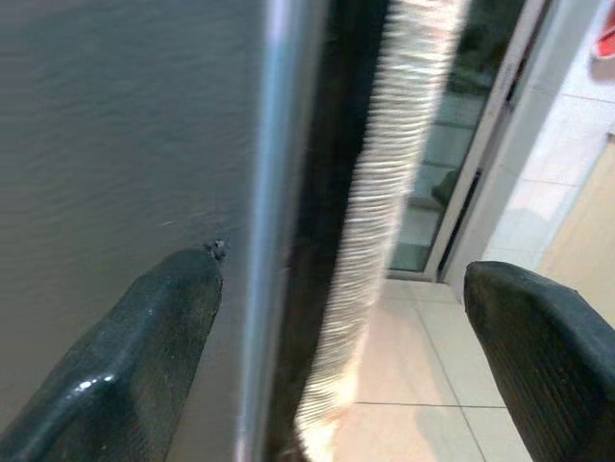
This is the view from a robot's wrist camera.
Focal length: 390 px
more distant: the surface at x=429, y=440 or the surface at x=379, y=104:
The surface at x=429, y=440
direct distance the surface at x=166, y=133–the surface at x=379, y=104:
49 millimetres
farther from camera (the surface at x=55, y=159 vs the surface at x=558, y=440):
The surface at x=55, y=159
the surface at x=166, y=133 compared to the surface at x=442, y=407, nearer:
The surface at x=166, y=133
the surface at x=504, y=347 observed depth:
81 millimetres
dist the surface at x=442, y=407 to the surface at x=504, y=347:
1014 millimetres
the surface at x=55, y=159 to the surface at x=558, y=440 dist:
115 millimetres
